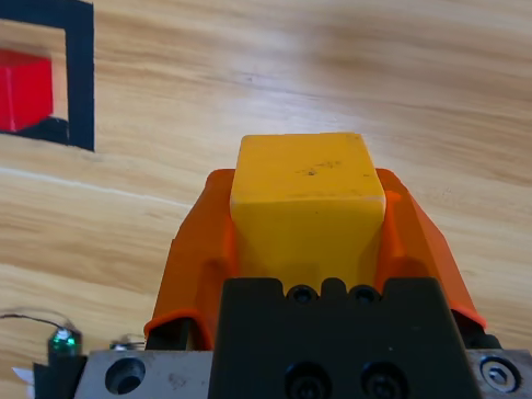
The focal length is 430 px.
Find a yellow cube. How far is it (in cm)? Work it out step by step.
Location: (308, 194)
Edge pixels: (231, 214), (384, 210)
Span in pixels = sqrt((384 - 231)^2 + (214 - 210)^2) = 153 px
Actual span: about 4.1 cm
Distance = focal length * actual span / span in pixels = 430 * 4.1 / 153 = 11.5 cm
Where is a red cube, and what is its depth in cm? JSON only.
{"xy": [1, 86], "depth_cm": 25.2}
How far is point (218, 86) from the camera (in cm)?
28.0
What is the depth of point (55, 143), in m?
0.310
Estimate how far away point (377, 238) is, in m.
0.120
